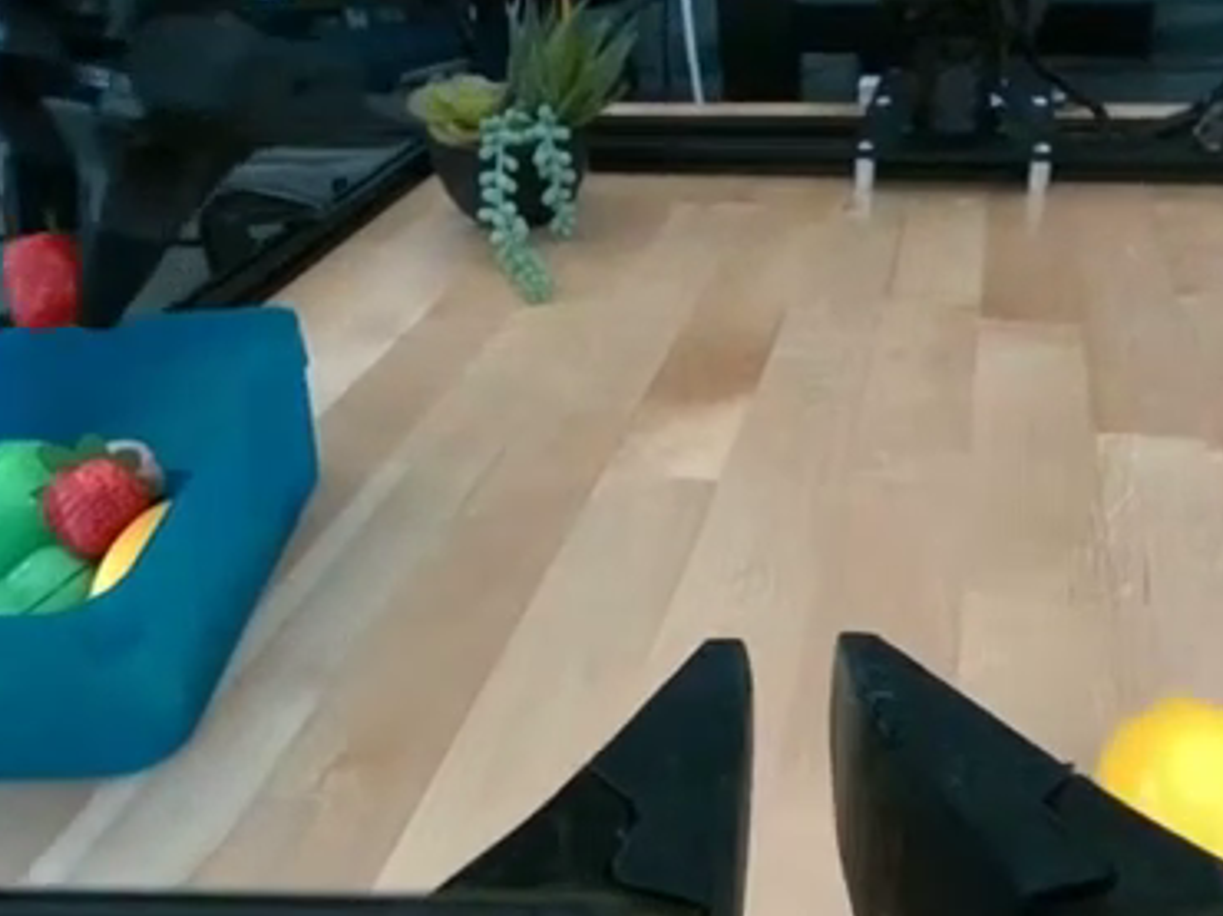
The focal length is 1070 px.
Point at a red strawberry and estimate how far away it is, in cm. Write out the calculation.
Location: (44, 272)
Endpoints: (41, 233), (41, 325)
Size in the image = 325 - 233 = 92 px
Real size ≈ 3.0 cm
Depth = focal length · real size / size in the image = 1070 · 3.0 / 92 = 34.9 cm
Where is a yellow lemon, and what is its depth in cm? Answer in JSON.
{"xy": [1188, 765], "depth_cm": 24.0}
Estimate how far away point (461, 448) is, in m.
0.447
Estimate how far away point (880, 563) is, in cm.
36.4
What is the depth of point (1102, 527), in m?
0.373
